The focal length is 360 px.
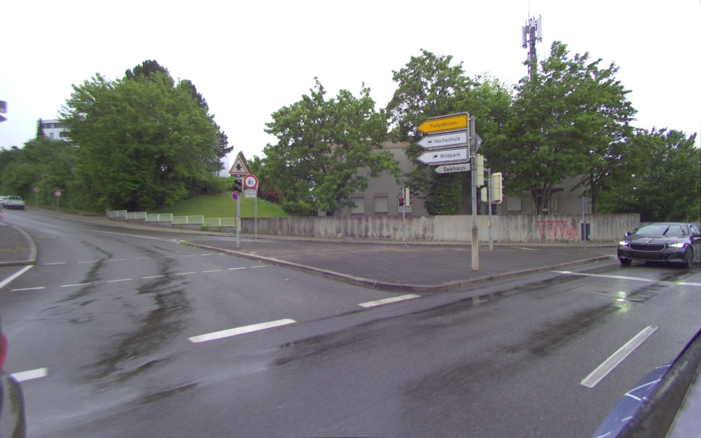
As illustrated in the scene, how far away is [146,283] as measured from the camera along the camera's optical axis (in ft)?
26.5

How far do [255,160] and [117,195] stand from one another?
19.3m

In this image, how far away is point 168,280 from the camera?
8.40m

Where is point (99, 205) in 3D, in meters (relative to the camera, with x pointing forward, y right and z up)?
(44.35, -30.14, 1.13)

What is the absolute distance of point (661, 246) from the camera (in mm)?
11819

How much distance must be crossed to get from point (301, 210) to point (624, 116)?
3736 centimetres

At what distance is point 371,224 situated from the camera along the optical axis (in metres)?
25.5

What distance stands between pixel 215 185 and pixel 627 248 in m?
46.4

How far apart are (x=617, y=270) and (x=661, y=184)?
138ft

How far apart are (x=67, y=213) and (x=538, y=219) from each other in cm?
5347

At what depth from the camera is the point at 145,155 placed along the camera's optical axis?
121 feet

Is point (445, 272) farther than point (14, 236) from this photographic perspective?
No

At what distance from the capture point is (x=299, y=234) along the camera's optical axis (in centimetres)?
2641

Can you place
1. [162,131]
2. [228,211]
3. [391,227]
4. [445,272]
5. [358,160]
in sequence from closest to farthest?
[445,272] → [391,227] → [358,160] → [162,131] → [228,211]

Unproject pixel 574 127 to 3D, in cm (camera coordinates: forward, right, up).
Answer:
(2564, 1617, 594)

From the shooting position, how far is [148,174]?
122 feet

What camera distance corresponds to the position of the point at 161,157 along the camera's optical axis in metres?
38.6

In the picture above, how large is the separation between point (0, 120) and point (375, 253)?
12502 mm

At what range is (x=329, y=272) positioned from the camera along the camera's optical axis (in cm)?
926

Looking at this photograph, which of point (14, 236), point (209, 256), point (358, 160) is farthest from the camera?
point (358, 160)

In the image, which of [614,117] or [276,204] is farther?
[276,204]

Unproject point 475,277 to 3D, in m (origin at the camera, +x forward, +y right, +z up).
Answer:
(8.64, 3.10, -1.44)

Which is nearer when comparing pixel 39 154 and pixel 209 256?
pixel 209 256
